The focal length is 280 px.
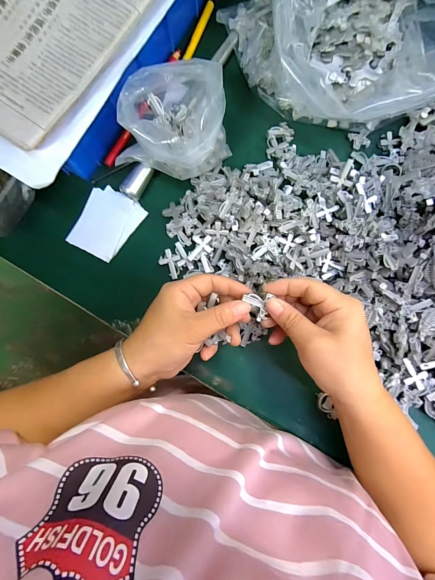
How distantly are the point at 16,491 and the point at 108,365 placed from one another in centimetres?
10.3

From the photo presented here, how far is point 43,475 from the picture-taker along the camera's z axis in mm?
154

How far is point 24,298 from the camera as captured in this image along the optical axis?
1.049m

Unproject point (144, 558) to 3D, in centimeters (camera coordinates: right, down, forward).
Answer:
(-3.4, 12.5, 13.1)

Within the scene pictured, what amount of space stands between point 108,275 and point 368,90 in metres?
0.419

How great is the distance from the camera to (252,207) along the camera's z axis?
0.990 ft

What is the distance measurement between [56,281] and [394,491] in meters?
0.455

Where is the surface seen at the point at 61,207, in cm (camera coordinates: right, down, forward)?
(-20.1, -10.6, 36.1)

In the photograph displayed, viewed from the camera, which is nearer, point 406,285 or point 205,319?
point 205,319

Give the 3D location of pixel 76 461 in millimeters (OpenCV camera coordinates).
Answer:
(-83, 101, 166)

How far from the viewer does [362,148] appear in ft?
1.099

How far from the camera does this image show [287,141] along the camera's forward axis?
1.081 ft

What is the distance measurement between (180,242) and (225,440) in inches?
8.19

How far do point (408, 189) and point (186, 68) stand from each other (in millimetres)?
259

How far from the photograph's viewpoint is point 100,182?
1.097ft

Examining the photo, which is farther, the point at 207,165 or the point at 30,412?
the point at 207,165

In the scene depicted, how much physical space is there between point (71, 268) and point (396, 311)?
428 mm

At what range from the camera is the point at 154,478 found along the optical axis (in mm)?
163

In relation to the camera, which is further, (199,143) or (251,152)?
(251,152)

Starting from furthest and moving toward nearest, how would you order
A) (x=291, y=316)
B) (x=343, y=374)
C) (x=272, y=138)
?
(x=272, y=138) → (x=291, y=316) → (x=343, y=374)

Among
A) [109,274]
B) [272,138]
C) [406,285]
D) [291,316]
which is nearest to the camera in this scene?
[291,316]

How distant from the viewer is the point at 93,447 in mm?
174

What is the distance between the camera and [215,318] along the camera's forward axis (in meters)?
0.241
